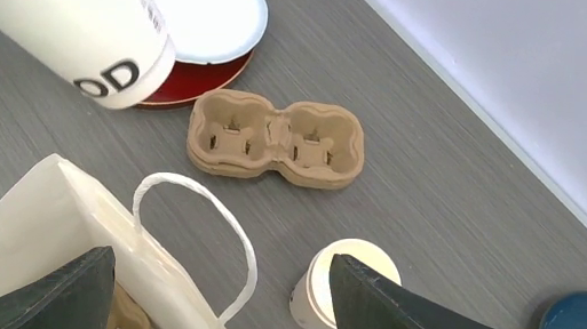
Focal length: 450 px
Prompt: Left or right: which way must the jaws travel to line up with the lidless paper cup seen at (320, 285)?
(1) left
(2) right
Response: (2) right

Prompt: Along the direction of approach, how far does the lidless paper cup seen at (320, 285) lie ahead of the tips?
(1) 20 cm
(2) 13 cm
Response: (2) 13 cm

